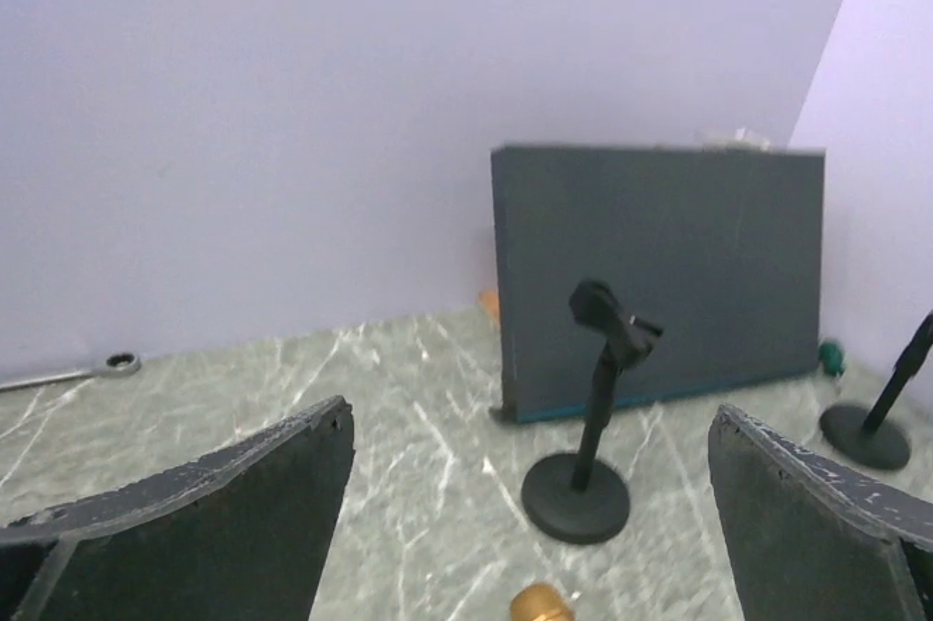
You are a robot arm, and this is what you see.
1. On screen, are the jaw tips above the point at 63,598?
yes
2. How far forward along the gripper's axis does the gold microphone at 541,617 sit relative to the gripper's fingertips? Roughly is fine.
5 centimetres
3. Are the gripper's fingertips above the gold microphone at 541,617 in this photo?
yes
